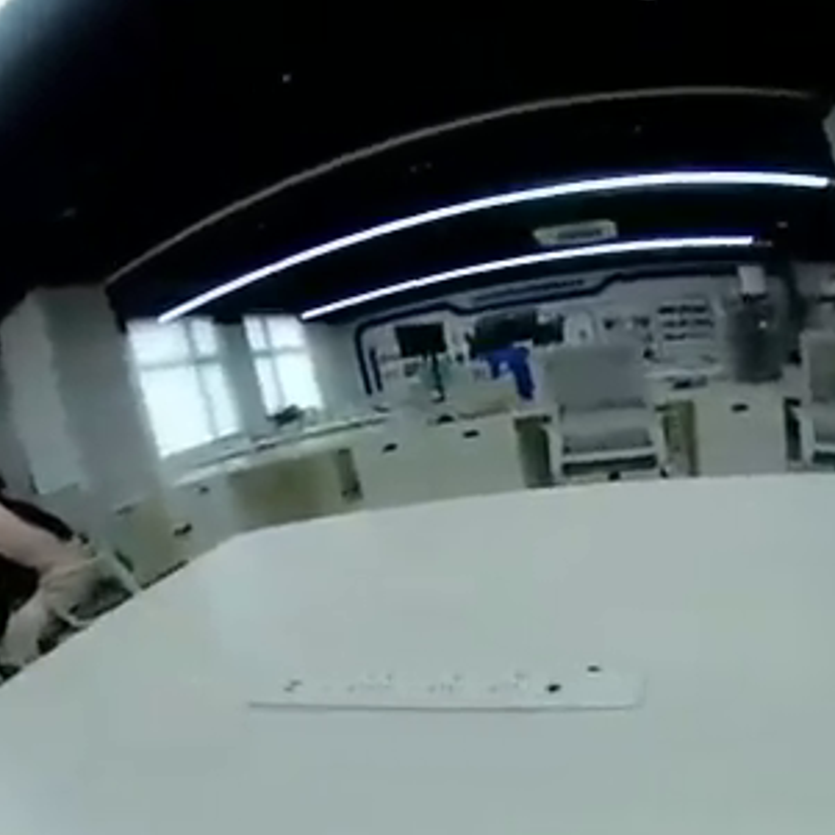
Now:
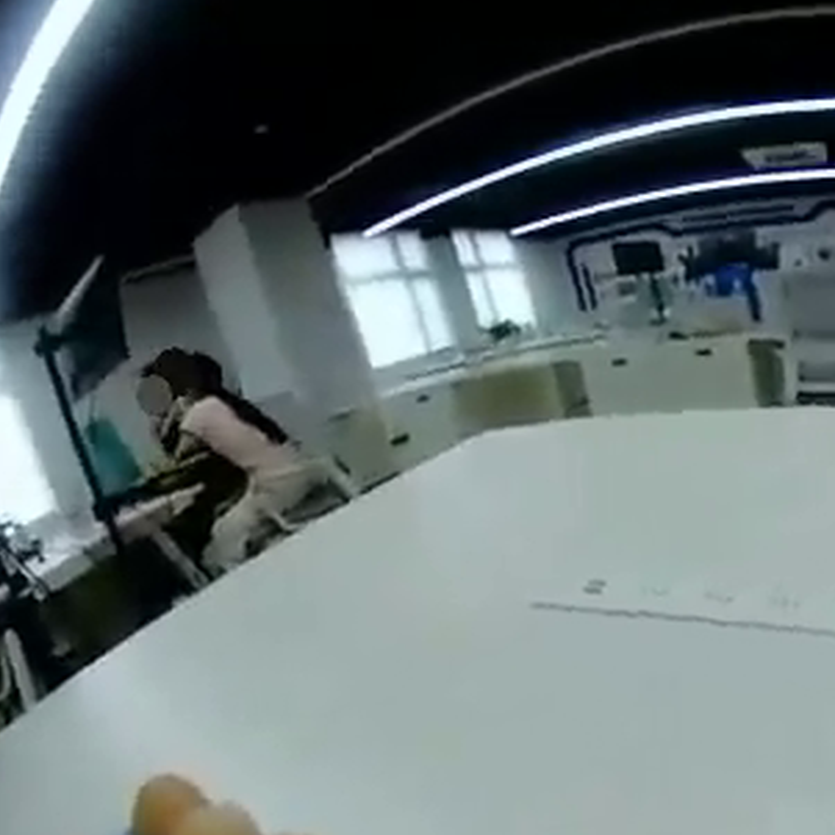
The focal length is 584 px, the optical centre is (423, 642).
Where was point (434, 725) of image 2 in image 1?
[152, 805]
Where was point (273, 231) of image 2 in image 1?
[71, 318]
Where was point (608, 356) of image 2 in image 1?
[381, 441]
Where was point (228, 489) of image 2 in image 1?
[20, 586]
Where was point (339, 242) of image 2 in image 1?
[135, 329]
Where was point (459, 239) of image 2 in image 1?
[250, 324]
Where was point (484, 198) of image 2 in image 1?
[276, 283]
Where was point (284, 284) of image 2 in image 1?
[78, 373]
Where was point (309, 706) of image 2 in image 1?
[65, 796]
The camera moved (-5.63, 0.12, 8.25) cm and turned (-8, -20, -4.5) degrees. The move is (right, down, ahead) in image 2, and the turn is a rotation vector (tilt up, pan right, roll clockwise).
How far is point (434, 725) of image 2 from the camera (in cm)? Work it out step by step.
Match in image 1: (152, 805)
Lens distortion: too large to triangulate
Depth by eye ≈ 29.6 cm
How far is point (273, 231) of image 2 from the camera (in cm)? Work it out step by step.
Match in image 1: (71, 318)
Lens distortion: too large to triangulate
Depth by eye ≈ 337.1 cm
